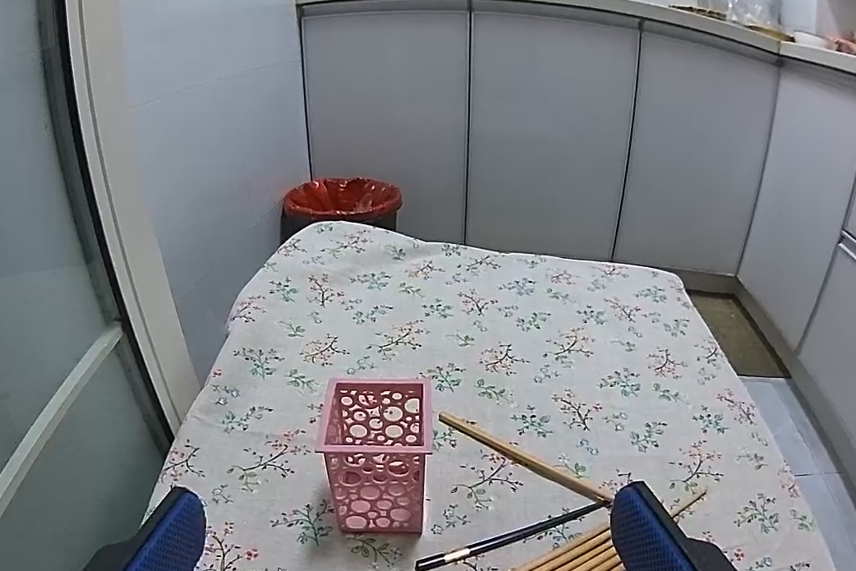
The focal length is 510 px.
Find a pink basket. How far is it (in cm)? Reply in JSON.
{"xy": [379, 481], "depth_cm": 34.6}
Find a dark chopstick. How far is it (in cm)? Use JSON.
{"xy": [552, 522], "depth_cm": 38.3}
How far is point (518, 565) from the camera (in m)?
0.353
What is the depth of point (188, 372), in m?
0.505
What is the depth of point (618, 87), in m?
0.996
